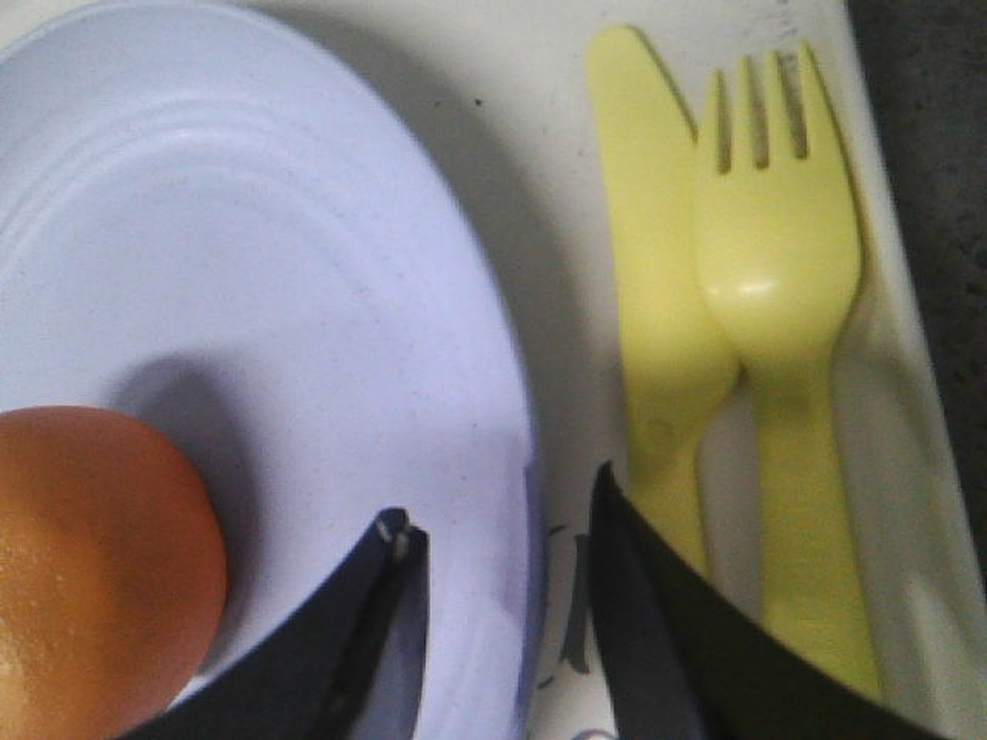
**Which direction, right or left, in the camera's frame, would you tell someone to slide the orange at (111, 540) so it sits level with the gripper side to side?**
Right.

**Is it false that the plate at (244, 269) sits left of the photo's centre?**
No.

